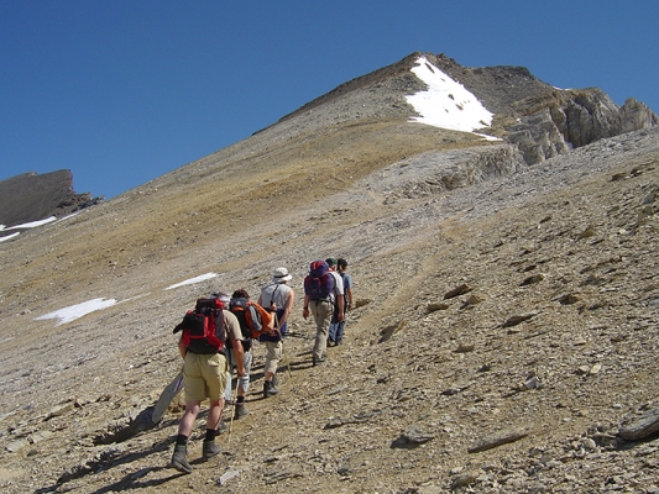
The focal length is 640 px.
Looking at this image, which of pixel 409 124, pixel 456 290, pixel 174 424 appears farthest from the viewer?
pixel 409 124

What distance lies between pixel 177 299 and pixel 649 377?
56.1 feet

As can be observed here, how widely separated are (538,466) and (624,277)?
186 inches

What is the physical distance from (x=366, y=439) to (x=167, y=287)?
1870cm

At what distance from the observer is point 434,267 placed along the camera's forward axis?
14.2m

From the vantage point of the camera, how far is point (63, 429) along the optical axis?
10.3 metres

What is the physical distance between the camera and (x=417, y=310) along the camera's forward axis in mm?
11271

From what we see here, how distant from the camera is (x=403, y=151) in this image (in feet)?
135

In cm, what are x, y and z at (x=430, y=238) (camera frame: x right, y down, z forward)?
(280, -22, 1761)

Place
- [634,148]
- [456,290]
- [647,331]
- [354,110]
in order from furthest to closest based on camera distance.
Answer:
[354,110] > [634,148] > [456,290] > [647,331]

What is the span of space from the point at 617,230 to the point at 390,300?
14.3ft

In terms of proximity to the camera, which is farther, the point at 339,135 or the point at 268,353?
the point at 339,135

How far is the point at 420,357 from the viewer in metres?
8.80

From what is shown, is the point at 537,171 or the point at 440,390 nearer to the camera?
the point at 440,390

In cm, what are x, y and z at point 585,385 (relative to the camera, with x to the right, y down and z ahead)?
(250, 136, 621)

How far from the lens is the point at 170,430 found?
8.80 m

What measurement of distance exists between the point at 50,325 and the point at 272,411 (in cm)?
1842

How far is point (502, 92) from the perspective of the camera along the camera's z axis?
230ft

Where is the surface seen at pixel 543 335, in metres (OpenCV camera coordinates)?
(2.68, 1.11, 8.00)

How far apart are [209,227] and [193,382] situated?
26903 millimetres

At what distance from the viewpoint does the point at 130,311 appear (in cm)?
2148

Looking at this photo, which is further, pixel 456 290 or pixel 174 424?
pixel 456 290

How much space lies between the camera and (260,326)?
27.9 ft
